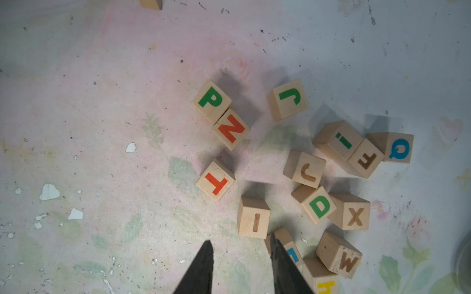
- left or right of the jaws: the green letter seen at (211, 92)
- left
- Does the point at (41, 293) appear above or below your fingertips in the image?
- below
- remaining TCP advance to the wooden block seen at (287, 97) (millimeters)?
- 106 mm
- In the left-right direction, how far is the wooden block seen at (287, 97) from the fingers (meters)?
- 0.048 m to the right
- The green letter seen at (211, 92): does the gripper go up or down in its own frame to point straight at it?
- up
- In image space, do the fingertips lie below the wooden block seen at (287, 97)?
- yes
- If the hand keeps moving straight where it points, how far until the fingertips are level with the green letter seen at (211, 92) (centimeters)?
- 10.2 cm
